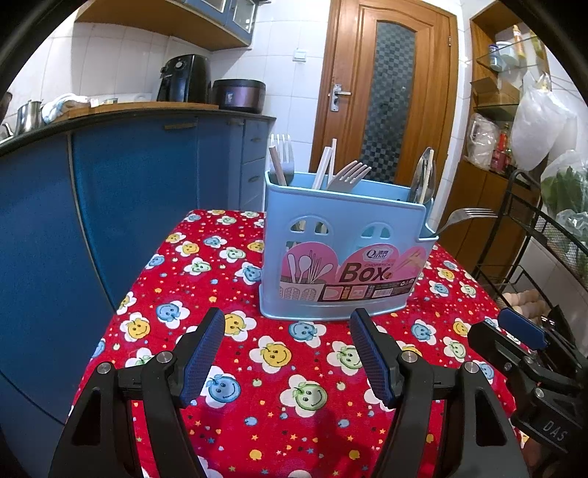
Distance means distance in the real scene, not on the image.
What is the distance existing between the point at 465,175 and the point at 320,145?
2.943ft

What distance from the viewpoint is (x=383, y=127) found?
1.15 m

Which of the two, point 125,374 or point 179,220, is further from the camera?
point 179,220

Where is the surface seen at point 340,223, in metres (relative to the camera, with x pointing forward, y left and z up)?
(0.181, -0.042, 0.022)

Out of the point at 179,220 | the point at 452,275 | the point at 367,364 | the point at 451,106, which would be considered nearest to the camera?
the point at 367,364

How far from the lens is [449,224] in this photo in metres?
0.21

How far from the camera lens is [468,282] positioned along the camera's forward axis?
1.065 ft

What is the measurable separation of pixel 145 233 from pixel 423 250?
66.1 cm

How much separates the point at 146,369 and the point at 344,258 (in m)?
0.17

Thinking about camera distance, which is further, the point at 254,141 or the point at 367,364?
the point at 254,141

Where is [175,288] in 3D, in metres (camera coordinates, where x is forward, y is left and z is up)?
(0.255, 0.141, -0.047)

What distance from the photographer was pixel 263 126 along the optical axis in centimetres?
121.0

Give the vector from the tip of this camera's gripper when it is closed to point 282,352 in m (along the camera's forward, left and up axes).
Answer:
(0.070, 0.006, -0.061)

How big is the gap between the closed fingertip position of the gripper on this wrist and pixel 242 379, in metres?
0.10

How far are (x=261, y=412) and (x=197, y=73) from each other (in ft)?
3.72

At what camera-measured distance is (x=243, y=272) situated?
0.980 feet

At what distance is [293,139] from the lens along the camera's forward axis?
133.9 centimetres

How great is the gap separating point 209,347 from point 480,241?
1.11 meters

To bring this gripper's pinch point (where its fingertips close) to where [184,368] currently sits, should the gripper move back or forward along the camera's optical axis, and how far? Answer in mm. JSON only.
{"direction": "back", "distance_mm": 66}

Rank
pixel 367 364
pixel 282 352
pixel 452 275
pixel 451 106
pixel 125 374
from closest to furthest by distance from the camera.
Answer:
pixel 125 374 → pixel 367 364 → pixel 282 352 → pixel 452 275 → pixel 451 106

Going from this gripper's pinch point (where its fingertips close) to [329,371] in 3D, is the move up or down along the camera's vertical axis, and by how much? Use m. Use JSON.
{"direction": "down", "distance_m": 0.076}

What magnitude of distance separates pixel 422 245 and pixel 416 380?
0.19 m

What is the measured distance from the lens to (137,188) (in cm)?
48.5

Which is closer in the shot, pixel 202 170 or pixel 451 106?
pixel 202 170

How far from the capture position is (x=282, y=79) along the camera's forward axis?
114.2cm

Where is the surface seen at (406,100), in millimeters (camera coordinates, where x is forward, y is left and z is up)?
(1024, -714, 916)

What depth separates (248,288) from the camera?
0.897ft
